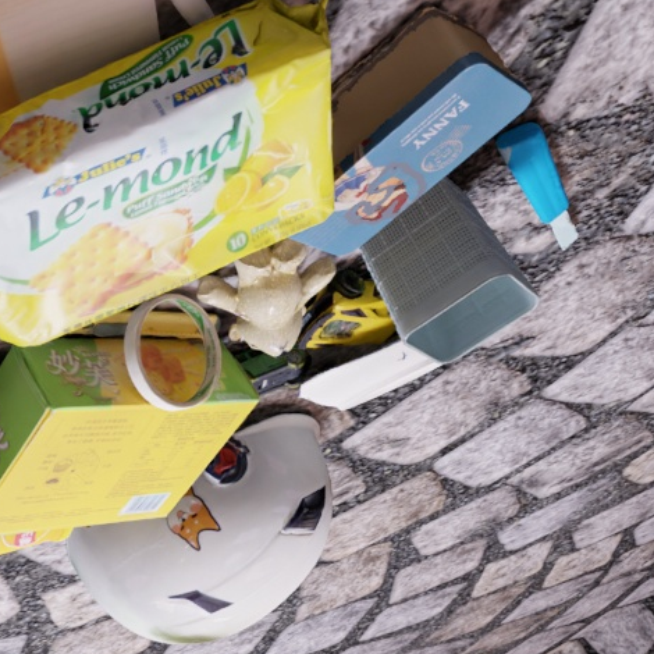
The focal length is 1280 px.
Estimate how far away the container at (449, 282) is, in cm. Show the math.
Edge pixels: (397, 216), (485, 339)
Real span across the view ≈ 11.1 cm
Span in pixels = √((485 - 397)² + (339 - 216)²) = 151 px
Distance from the camera = focal length · real span / span in pixels = 1280 · 11.1 / 151 = 94.1 cm
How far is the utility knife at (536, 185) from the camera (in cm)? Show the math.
Edge pixels: (514, 127), (568, 247)
Real span across the view ≈ 10.5 cm
Span in pixels = √((568 - 514)² + (247 - 127)²) = 132 px
Distance from the camera = focal length · real span / span in pixels = 1280 · 10.5 / 132 = 101.8 cm
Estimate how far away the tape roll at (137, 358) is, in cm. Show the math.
Edge pixels: (172, 293), (172, 412)
Real span across the view ≈ 8.8 cm
Span in pixels = 412 - 293 = 119 px
Distance from the camera = focal length · real span / span in pixels = 1280 · 8.8 / 119 = 94.7 cm
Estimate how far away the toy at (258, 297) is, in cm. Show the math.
Edge pixels: (290, 239), (230, 341)
Real span across the view ≈ 8.6 cm
Span in pixels = √((290 - 230)² + (341 - 239)²) = 118 px
Distance from the camera = focal length · real span / span in pixels = 1280 · 8.6 / 118 = 93.3 cm
